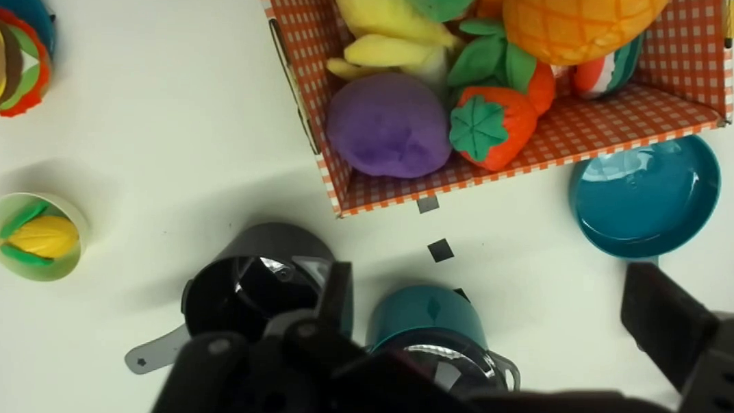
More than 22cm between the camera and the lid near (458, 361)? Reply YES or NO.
YES
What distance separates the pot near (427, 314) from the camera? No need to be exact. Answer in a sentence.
The pot near (427, 314) lies at roughly 40cm from the camera.
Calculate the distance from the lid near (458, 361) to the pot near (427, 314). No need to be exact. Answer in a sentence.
The real-world distance between the lid near (458, 361) and the pot near (427, 314) is approximately 4cm.
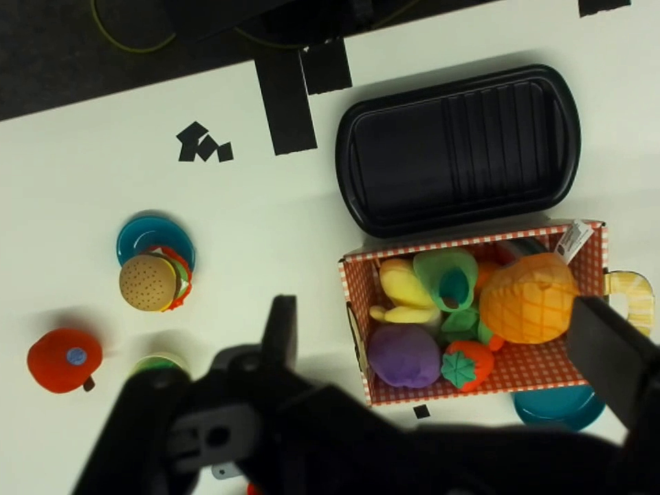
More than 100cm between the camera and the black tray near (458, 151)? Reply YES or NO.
NO
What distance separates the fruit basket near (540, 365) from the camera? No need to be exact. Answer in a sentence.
The fruit basket near (540, 365) lies at roughly 56cm from the camera.
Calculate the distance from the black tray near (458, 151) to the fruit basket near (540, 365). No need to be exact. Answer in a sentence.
The real-world distance between the black tray near (458, 151) and the fruit basket near (540, 365) is approximately 26cm.
